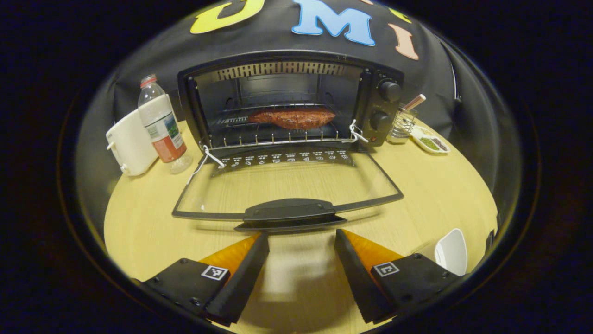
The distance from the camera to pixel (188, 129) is 39 centimeters.
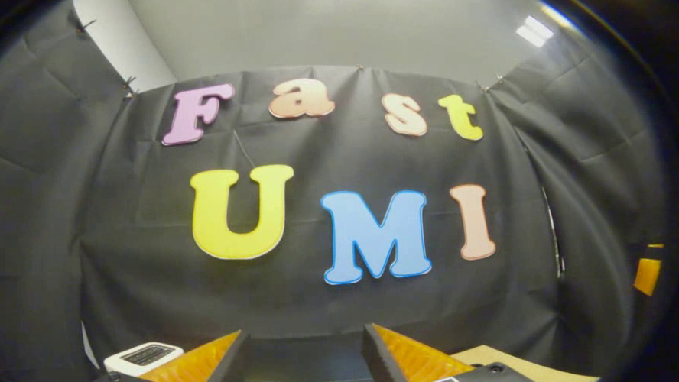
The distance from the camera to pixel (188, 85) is 92 centimeters.
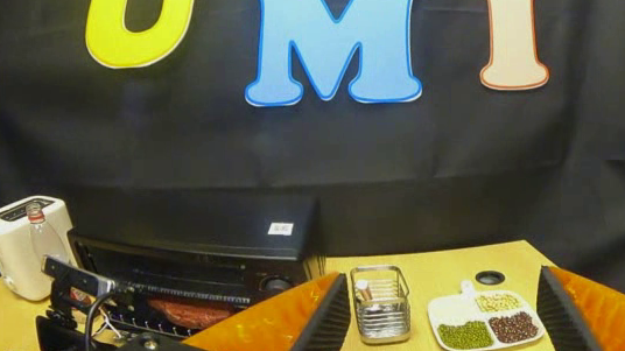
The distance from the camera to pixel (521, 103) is 63 centimeters.
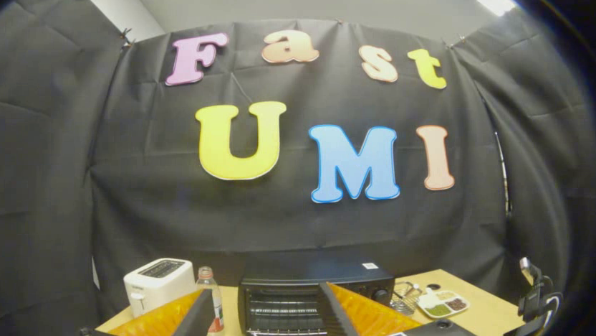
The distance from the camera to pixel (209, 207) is 78 centimeters.
